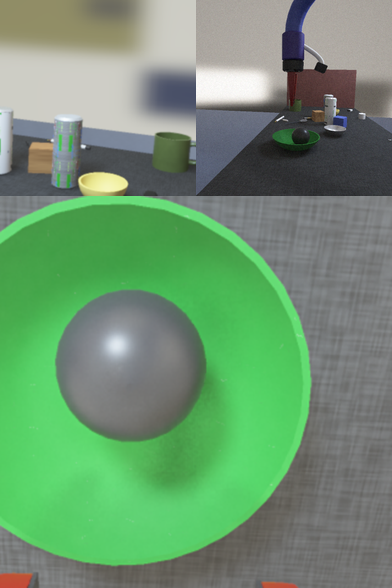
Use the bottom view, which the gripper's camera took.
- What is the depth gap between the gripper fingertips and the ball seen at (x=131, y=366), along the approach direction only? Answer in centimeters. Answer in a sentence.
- The remaining forward travel before the fingers are even with the ball seen at (x=131, y=366) is 7.3 cm.
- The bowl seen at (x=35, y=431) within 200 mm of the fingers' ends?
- Yes
